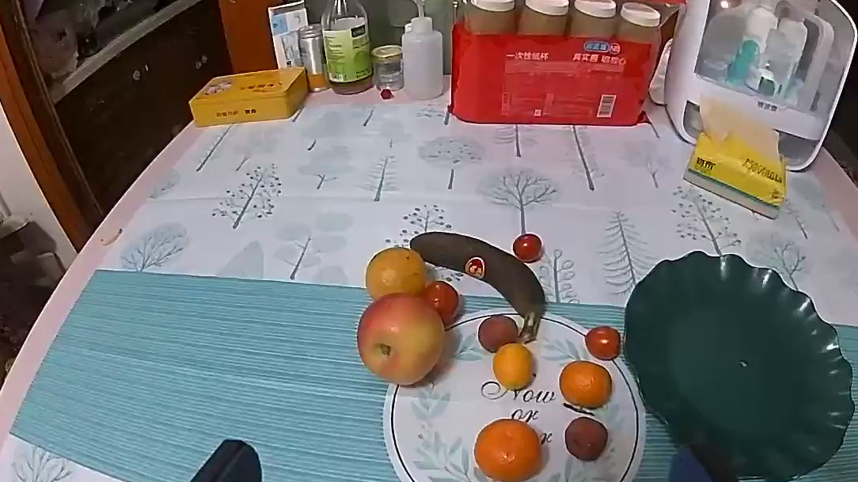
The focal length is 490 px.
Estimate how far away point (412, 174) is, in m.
0.573
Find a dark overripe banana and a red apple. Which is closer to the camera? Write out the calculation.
Dark overripe banana: pixel (480, 268), depth ~ 43.8 cm
Red apple: pixel (400, 338), depth ~ 35.1 cm
Comparison: 35.1 < 43.8
Closer: red apple
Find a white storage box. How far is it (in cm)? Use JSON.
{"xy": [758, 49], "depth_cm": 55.1}
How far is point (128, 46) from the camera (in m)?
1.197
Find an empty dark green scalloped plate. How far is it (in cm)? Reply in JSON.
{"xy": [738, 366], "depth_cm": 38.7}
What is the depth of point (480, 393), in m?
0.381
